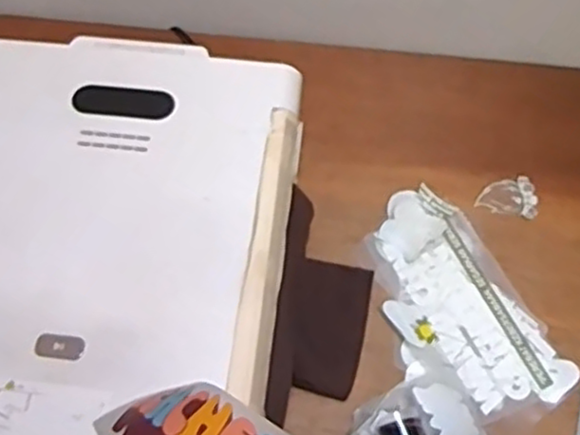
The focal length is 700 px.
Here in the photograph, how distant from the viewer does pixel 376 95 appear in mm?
1086

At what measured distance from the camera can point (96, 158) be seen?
0.80 metres

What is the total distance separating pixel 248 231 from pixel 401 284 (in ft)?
0.86

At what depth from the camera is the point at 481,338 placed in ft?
2.92

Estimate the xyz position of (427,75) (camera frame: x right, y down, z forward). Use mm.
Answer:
(214, -223, 1115)

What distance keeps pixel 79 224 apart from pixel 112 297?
97 mm

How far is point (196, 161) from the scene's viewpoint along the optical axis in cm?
79.2

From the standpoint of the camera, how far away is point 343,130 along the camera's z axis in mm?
1049

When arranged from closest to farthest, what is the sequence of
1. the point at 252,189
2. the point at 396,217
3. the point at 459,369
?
the point at 252,189 < the point at 459,369 < the point at 396,217

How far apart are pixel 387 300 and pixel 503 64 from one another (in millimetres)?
454

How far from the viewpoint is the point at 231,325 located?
700 mm

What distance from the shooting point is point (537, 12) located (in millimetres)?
1057

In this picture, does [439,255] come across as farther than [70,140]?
Yes

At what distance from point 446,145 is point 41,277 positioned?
1.997 feet

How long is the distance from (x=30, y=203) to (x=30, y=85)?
0.16 metres

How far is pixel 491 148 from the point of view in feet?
3.40

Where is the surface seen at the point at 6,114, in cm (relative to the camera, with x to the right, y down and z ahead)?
(-33.5, -12.1, 81.6)

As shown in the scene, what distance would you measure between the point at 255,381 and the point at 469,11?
68.4cm

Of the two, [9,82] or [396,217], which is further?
[396,217]

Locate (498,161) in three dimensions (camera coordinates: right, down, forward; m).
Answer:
(0.298, -0.080, 1.025)

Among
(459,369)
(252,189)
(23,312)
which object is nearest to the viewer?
(23,312)

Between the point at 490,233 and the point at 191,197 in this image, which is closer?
the point at 191,197

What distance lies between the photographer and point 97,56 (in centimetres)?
85.6
